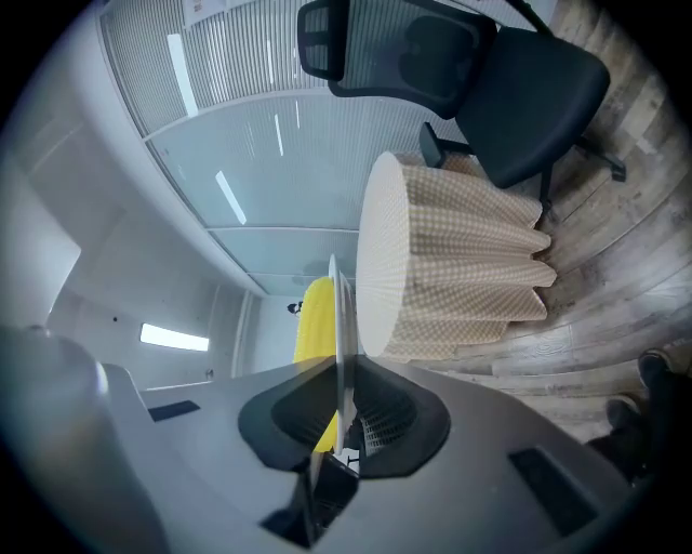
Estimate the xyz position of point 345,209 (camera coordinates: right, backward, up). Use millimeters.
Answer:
(-9, -1288, 550)

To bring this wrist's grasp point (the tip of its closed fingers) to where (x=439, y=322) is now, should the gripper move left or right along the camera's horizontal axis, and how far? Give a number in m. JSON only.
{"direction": "right", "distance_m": 0.273}

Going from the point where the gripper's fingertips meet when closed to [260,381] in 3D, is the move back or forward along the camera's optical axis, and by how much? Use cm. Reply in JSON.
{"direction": "back", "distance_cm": 4.6}

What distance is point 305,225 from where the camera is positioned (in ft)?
4.823

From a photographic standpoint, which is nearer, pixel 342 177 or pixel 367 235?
pixel 367 235

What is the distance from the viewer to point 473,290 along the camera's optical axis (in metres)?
0.393

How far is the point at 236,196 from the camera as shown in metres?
1.121

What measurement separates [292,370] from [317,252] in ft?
6.071

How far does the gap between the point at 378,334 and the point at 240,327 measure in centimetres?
318.0

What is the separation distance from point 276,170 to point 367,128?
0.649m

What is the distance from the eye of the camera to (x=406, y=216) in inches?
15.07

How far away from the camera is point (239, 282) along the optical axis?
8.907ft

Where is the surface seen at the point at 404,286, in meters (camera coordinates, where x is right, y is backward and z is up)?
(0.143, -0.387, -0.025)

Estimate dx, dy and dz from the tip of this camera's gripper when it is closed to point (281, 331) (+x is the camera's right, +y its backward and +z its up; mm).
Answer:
(-1360, -3106, -1117)

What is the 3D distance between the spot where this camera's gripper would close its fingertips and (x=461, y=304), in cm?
43.7

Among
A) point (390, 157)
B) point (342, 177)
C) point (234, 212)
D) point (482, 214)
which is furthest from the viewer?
point (234, 212)

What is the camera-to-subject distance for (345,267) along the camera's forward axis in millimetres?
2178

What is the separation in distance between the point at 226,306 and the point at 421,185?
380.8 cm

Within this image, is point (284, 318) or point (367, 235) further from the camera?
point (284, 318)

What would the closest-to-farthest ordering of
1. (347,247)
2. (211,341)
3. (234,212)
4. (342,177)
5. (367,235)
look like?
(367,235) → (342,177) → (234,212) → (347,247) → (211,341)

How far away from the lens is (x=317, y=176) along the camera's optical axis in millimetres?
1021

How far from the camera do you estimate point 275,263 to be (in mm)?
2110

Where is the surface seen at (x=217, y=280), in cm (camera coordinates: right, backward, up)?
(-245.1, -264.3, -8.9)

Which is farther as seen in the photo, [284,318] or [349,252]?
[284,318]

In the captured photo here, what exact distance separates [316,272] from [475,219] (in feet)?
6.960

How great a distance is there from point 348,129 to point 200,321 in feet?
11.866

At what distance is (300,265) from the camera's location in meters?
2.157
